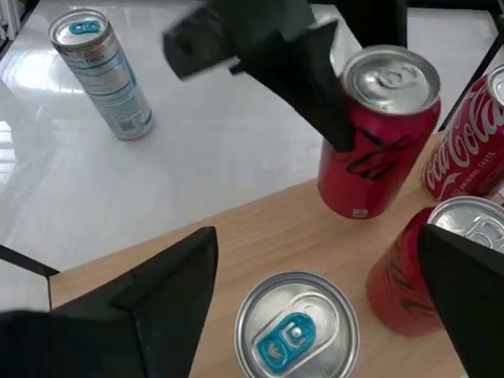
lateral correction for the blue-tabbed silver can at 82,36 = left
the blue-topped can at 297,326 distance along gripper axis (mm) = 18
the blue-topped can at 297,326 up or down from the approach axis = down
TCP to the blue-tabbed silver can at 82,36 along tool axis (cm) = 23.2
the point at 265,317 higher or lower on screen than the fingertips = lower
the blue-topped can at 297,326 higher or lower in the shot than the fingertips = lower
